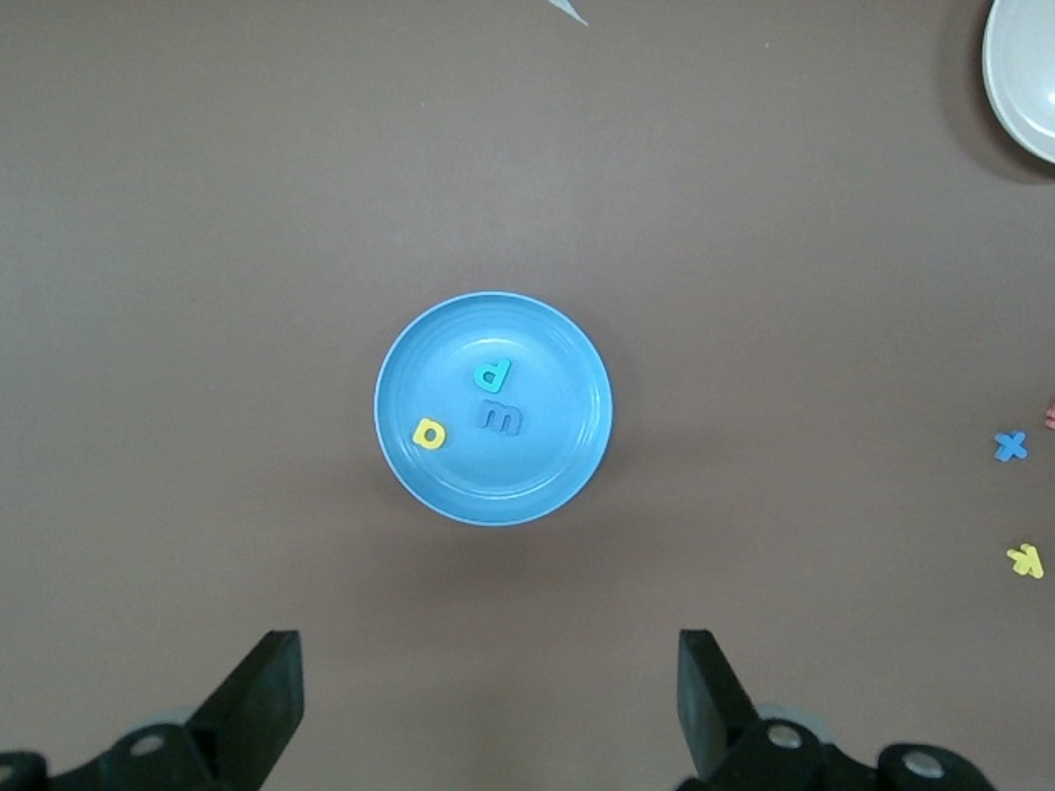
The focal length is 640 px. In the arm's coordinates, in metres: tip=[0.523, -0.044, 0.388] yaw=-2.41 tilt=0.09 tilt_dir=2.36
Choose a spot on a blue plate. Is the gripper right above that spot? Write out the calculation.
Blue plate: pixel (492, 399)
Going straight down, the gripper lands at: (518, 396)
Gap right in the picture ≈ -0.022 m
Gap up in the picture ≈ -0.002 m
Picture right, in the arm's axes = (cos(yaw), sin(yaw)) = (cos(-2.41), sin(-2.41)) = (-0.744, -0.668)
Picture up, in the arm's axes = (-sin(yaw), cos(yaw)) = (0.668, -0.744)
Move = gap right × picture right + gap up × picture up = -0.022 × (-0.744, -0.668) + (-0.002) × (0.668, -0.744) = (0.015, 0.016) m
Target = tip + move = (0.523, -0.044) + (0.015, 0.016) = (0.538, -0.028) m
Length of the move = √(0.015² + 0.016²) = 0.022 m
Lined up (within 0.02 m)? 0.022 ≥ 0.02, so no
